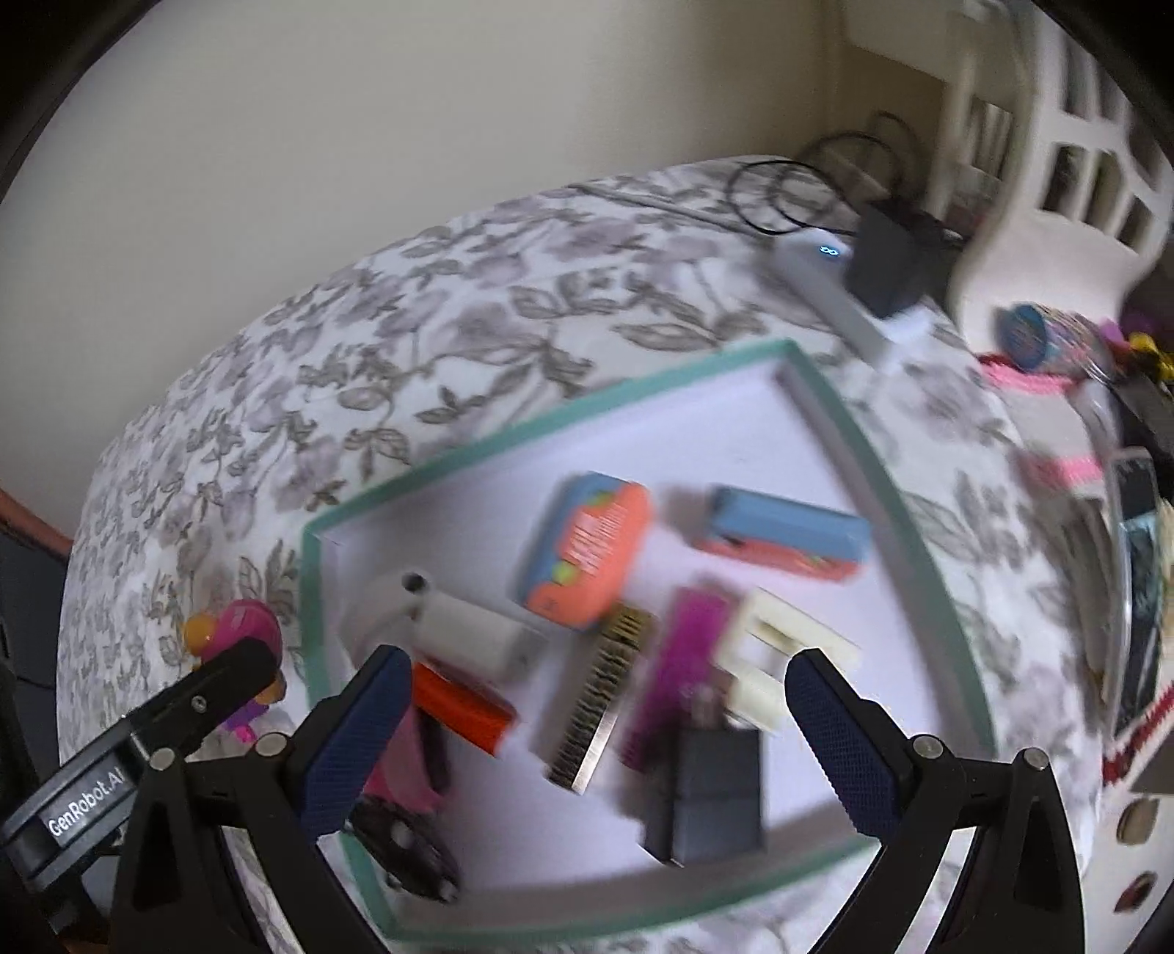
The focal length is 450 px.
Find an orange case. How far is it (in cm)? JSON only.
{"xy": [587, 551], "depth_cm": 19.2}
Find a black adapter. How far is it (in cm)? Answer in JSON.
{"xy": [888, 257], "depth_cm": 17.3}
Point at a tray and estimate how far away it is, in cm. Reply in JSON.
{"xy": [576, 410], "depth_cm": 22.2}
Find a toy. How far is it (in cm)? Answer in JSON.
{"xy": [239, 635], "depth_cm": 12.2}
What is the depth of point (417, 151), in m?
0.323
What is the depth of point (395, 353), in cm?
30.8
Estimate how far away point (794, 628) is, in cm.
15.5
